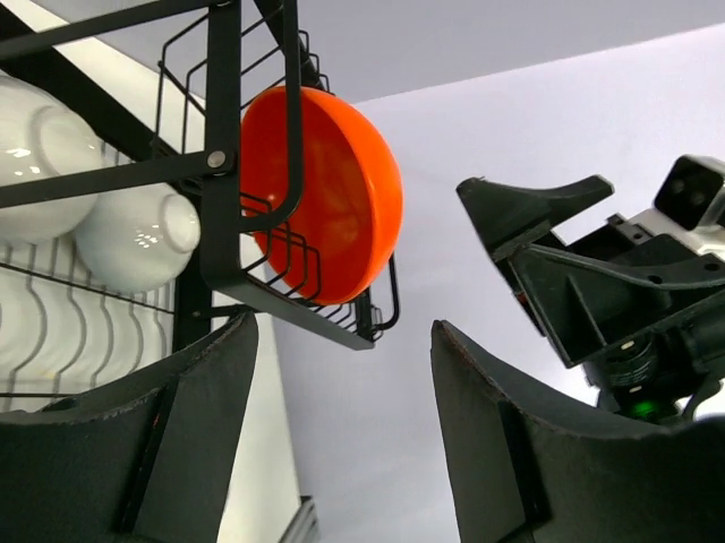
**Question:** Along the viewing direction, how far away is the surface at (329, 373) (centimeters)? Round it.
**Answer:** Around 82 cm

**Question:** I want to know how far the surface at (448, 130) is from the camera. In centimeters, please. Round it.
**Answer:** Around 75 cm

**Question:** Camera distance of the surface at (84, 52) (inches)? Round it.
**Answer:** Around 17 in

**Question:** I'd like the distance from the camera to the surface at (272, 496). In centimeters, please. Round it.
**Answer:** Around 71 cm

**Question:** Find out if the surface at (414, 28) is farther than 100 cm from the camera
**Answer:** Nope

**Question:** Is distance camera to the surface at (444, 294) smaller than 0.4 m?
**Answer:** Nope

